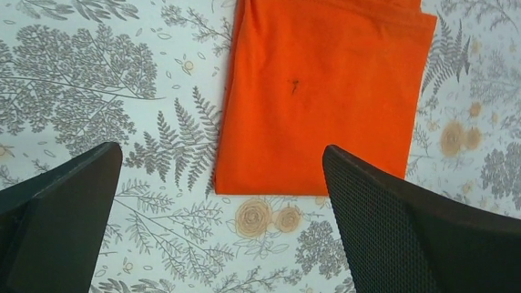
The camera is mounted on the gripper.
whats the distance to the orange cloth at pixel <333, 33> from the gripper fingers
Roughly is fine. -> From the fingertips, the distance to the orange cloth at pixel <333, 33> comes to 9 inches.
